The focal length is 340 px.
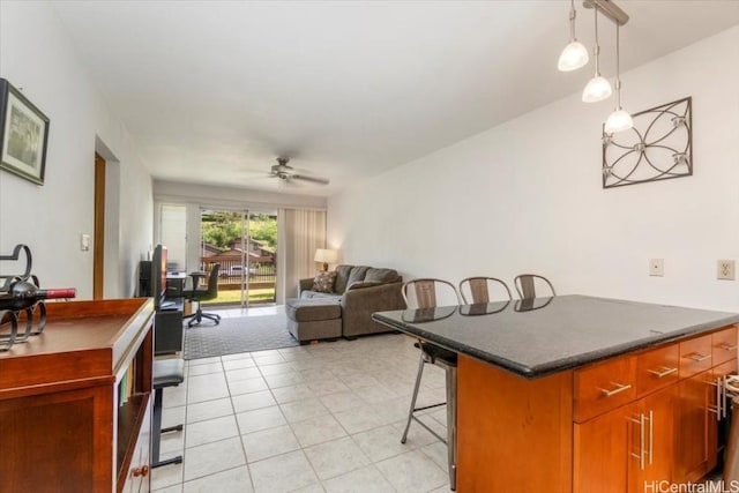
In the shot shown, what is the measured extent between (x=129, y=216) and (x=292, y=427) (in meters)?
3.21

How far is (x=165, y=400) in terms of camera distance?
2693 mm

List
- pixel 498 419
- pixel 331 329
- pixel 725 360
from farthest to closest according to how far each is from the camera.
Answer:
pixel 331 329, pixel 725 360, pixel 498 419

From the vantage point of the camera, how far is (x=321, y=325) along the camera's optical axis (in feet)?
14.1

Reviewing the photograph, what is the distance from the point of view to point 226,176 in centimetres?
576

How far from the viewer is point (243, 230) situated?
7113 mm

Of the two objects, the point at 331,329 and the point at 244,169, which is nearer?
the point at 331,329

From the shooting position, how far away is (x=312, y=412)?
249 cm

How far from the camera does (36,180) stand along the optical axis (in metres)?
1.58

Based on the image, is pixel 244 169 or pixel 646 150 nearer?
pixel 646 150

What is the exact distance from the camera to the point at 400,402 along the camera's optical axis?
8.67 feet

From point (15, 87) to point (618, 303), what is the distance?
3385mm

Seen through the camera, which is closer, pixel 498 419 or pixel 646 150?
pixel 498 419

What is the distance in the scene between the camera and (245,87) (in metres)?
2.66

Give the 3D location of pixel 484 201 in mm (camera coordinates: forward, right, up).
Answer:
(3660, 1248, 489)

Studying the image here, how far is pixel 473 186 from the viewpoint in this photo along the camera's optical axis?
3.81 metres

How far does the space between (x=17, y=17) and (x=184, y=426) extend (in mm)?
2366

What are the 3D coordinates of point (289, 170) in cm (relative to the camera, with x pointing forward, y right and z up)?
(472, -113, 107)

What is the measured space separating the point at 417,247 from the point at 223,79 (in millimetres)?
3107

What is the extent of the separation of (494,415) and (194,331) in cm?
462

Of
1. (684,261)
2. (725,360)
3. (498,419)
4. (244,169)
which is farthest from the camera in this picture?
(244,169)

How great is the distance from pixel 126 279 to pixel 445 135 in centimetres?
397

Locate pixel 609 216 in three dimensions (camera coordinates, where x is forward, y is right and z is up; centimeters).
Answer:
(257, 183, 23)
